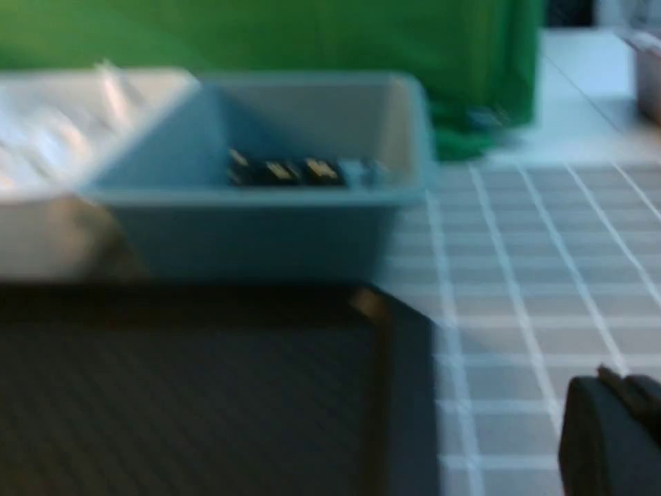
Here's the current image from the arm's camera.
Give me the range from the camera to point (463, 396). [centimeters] 38.0 centimeters.
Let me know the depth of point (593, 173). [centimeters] 73.3 centimeters.
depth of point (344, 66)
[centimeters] 73.2 centimeters.
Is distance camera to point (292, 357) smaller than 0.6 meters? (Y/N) Y.
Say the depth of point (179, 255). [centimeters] 48.0 centimeters.
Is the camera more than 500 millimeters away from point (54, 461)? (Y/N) N.
